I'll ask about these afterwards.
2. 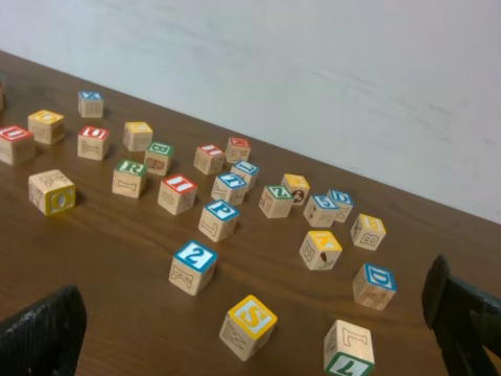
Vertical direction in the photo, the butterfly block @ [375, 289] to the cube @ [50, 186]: up.
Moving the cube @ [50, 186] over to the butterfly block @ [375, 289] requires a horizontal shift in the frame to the right.
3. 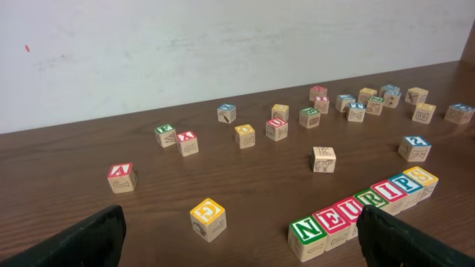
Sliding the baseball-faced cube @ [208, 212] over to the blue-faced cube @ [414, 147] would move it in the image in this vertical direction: up.
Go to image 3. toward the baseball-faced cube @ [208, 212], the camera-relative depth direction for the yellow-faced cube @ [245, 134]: closer
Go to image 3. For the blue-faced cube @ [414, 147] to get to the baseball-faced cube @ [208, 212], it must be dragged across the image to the left.
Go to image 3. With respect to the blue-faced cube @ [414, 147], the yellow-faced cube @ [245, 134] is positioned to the left in the frame.
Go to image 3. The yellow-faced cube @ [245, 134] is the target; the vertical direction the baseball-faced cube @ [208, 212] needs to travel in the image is up.
